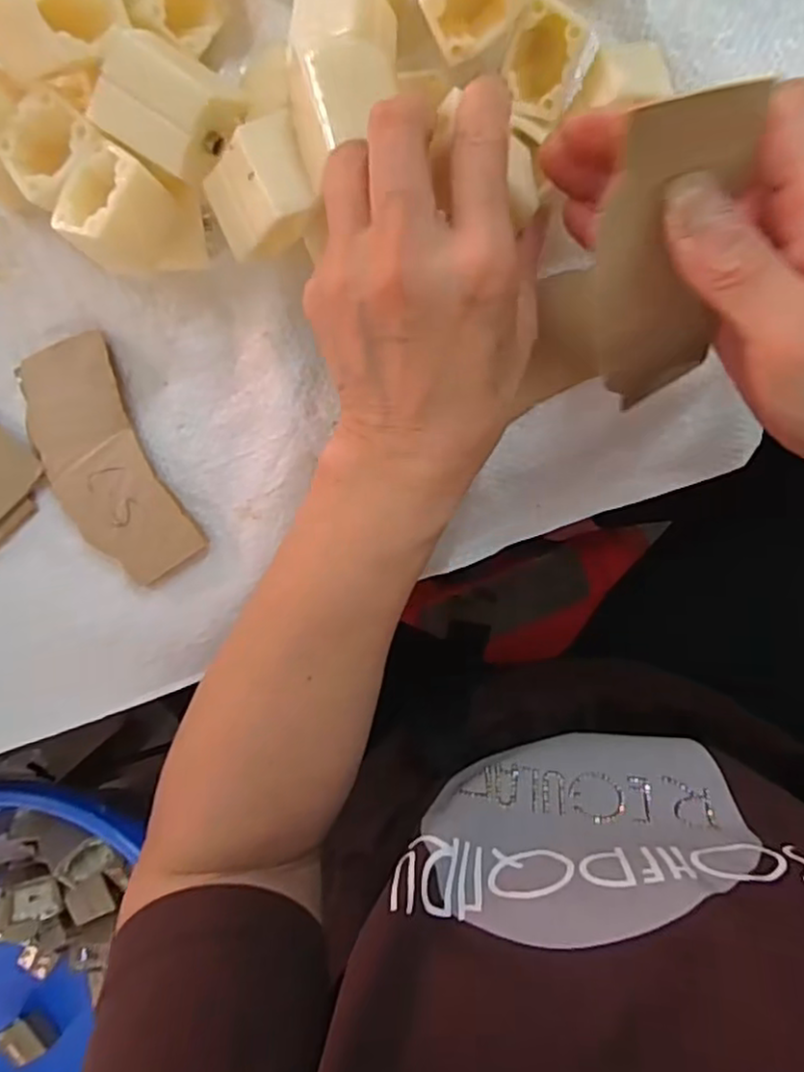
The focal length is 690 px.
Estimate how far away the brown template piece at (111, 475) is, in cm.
31.3
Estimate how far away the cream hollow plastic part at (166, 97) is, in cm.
24.1
